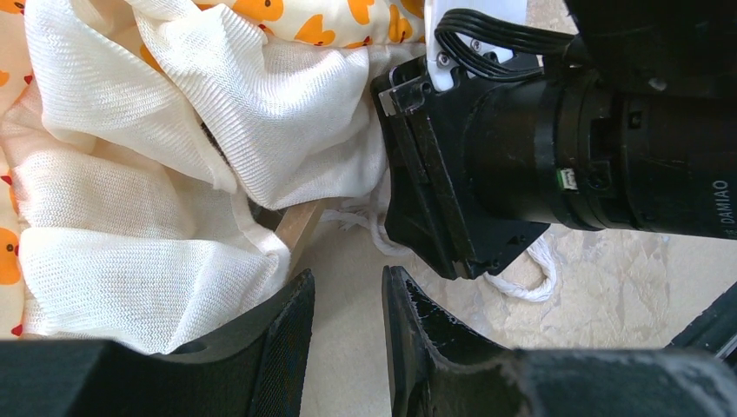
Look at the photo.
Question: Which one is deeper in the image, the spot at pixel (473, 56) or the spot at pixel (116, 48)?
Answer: That would be the spot at pixel (473, 56).

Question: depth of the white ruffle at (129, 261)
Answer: 10.8 centimeters from the camera.

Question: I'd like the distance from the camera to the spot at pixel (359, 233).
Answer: The depth is 25.4 centimeters.

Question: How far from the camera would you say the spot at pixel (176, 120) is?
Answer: It's roughly 11.2 centimeters from the lens.

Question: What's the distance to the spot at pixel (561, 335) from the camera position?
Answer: Close to 26.2 centimeters.

